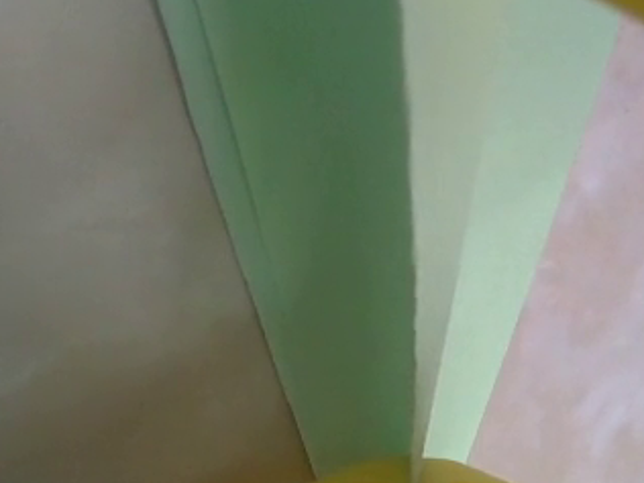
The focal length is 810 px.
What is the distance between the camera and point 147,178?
0.251 ft

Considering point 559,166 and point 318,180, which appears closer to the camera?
point 318,180

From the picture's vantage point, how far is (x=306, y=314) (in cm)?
8.7

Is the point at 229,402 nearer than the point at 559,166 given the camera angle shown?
Yes

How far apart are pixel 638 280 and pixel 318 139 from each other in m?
0.074

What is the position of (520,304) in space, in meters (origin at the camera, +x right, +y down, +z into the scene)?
(0.028, 0.009, 0.111)

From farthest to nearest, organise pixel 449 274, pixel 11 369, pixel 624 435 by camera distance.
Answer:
1. pixel 624 435
2. pixel 449 274
3. pixel 11 369

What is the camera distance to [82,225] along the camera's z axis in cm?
7.4

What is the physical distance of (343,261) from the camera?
0.277 ft

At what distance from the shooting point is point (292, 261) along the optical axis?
84 millimetres

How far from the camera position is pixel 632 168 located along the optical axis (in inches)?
4.72

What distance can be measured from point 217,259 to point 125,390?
0.015m

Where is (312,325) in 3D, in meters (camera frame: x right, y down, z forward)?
(-0.001, 0.009, 0.088)

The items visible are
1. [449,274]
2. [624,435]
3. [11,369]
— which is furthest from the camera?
[624,435]

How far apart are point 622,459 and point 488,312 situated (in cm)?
5.3

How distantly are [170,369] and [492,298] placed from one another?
44 mm

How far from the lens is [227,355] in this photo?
0.086 meters

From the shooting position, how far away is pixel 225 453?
0.089 m

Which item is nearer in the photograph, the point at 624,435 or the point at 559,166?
the point at 559,166

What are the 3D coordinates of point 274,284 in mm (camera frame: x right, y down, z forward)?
(-5, 4, 86)

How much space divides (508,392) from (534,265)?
0.062 feet

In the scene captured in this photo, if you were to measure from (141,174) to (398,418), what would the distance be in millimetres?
42

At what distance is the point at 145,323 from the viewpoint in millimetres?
80
